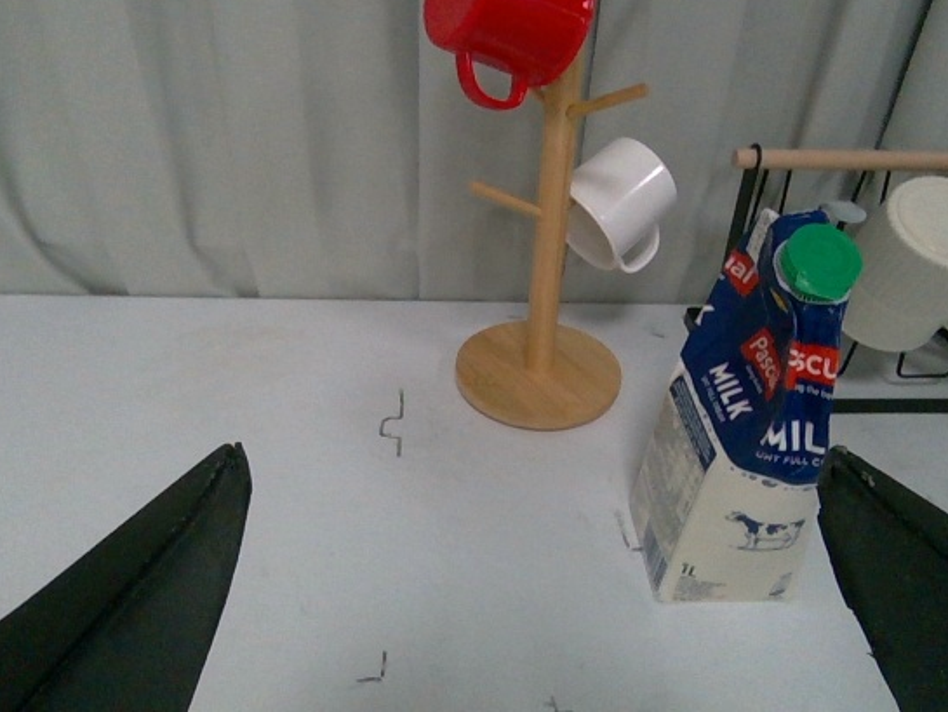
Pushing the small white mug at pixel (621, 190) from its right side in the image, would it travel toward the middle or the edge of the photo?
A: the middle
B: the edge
A: the middle
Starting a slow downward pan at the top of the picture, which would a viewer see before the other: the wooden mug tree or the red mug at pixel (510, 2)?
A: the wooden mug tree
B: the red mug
B: the red mug
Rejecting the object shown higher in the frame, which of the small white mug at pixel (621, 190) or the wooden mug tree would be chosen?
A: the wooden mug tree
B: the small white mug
A: the wooden mug tree
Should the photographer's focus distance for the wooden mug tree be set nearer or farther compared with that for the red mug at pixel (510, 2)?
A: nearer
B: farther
B: farther
